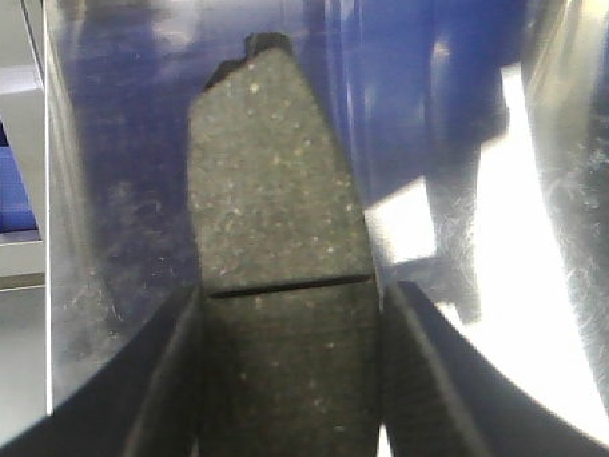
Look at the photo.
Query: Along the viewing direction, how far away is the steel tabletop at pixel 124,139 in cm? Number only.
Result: 41.7
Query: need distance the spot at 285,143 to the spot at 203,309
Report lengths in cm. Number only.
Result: 3.4
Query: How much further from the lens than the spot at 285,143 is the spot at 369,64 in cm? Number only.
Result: 36.0
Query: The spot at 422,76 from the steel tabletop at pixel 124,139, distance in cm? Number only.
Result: 22.1
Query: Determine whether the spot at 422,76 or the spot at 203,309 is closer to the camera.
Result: spot at 203,309
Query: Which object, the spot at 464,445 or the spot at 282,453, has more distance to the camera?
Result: spot at 282,453
